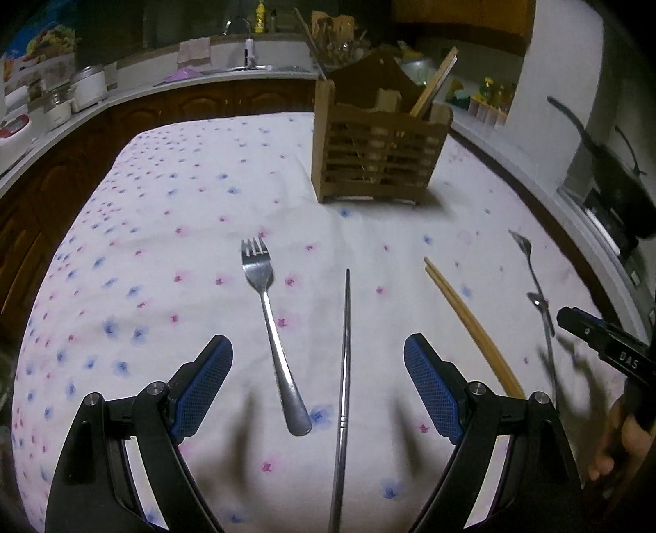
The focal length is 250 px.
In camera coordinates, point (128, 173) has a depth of 305 millimetres.
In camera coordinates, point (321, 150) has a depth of 245 millimetres.
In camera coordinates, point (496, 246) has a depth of 273 millimetres.
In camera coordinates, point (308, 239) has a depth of 239 millimetres.
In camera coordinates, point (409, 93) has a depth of 243 millimetres.
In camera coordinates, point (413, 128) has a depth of 224 millimetres.
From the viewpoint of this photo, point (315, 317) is 185 millimetres away.
